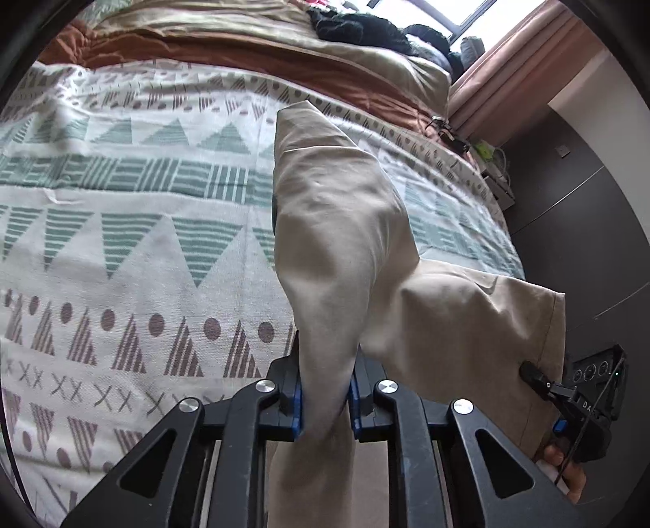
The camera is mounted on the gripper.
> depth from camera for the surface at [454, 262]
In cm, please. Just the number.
37.6
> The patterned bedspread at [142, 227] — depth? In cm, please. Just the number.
17.9
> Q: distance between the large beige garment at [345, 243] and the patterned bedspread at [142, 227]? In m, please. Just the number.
0.189
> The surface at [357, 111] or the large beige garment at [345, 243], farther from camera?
surface at [357, 111]
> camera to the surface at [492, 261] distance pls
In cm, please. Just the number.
47.6
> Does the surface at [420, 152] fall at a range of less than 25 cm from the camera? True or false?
False.
